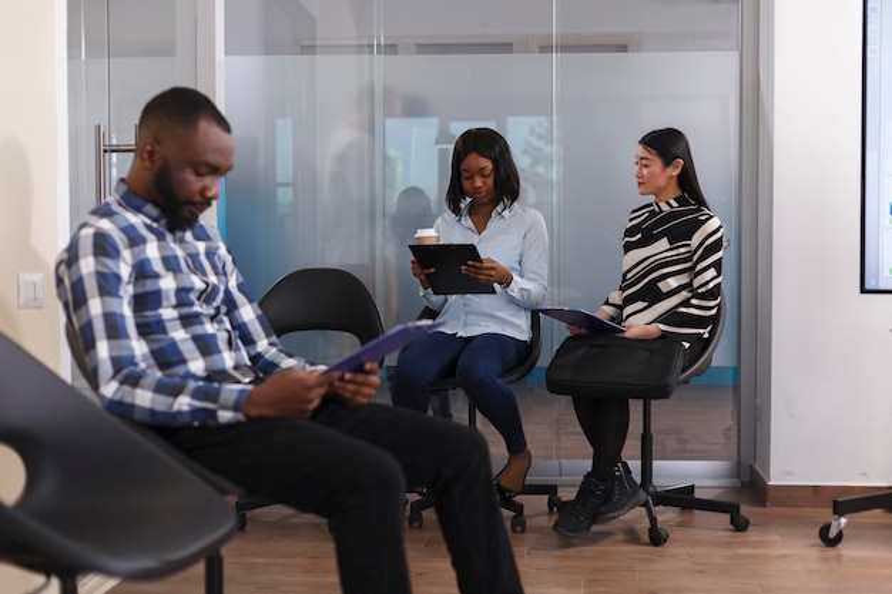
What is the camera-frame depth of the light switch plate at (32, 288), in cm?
268.8
